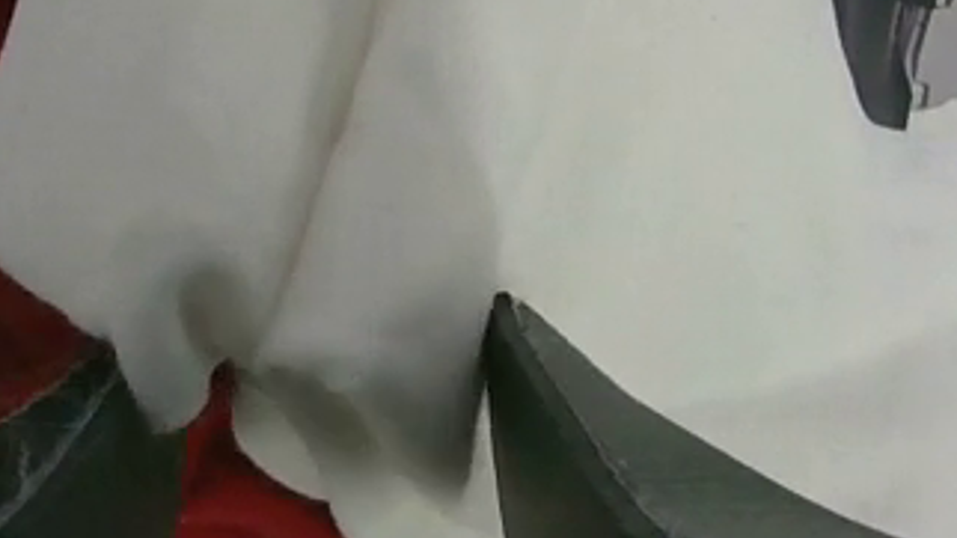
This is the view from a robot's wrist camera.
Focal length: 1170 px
[request] fingertips short of the fabric at (634, 150) after moving the gripper 5 centimeters forward? True or false?
[reply] False.
[request] Please indicate whether the robot's gripper is to the left or right of the fabric at (634, 150) in the image.
[reply] Left.
